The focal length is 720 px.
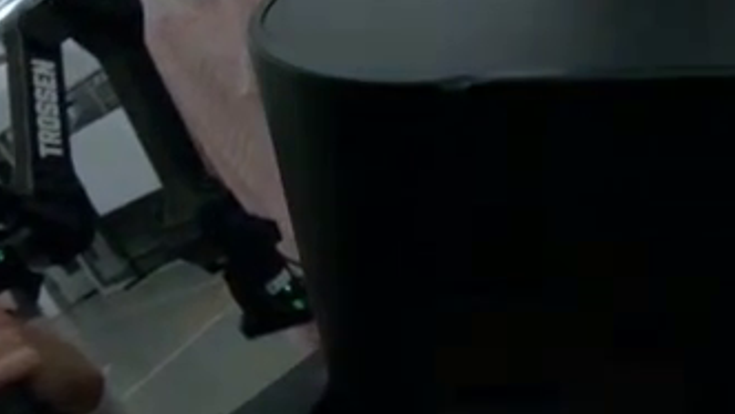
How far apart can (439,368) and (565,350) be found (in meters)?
0.013

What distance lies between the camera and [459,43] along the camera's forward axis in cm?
5.8

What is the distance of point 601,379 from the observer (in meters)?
0.067

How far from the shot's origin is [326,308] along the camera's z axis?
0.244 feet

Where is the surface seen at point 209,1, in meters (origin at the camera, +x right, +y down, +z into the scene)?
(-0.401, -0.533, 1.986)

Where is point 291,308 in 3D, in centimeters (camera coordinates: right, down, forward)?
(-7.8, 10.9, 77.3)

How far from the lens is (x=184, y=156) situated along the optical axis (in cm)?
74.0

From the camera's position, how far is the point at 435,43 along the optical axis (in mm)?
59

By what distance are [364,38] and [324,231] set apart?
0.058ft

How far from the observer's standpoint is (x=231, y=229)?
0.758 meters

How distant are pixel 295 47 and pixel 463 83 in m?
0.016

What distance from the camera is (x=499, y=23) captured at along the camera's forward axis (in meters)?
0.060

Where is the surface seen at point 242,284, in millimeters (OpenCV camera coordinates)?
(-128, 83, 778)

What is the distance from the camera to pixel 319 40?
0.204ft

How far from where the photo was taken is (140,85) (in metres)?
0.715
